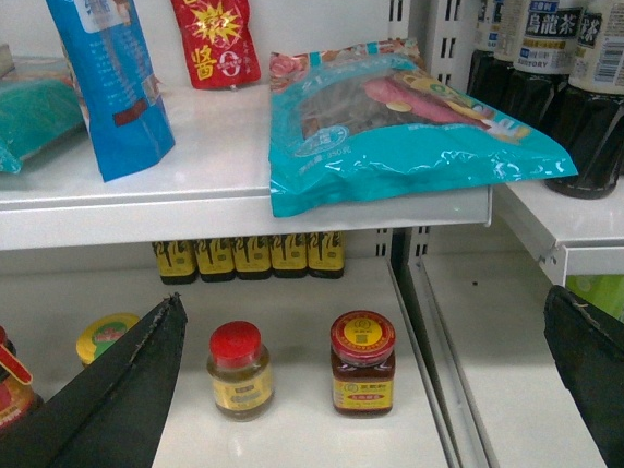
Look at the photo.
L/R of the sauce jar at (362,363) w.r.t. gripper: right
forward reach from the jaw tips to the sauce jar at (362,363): 23.9 cm
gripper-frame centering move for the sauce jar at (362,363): right: 3.5 cm, down: 29.1 cm
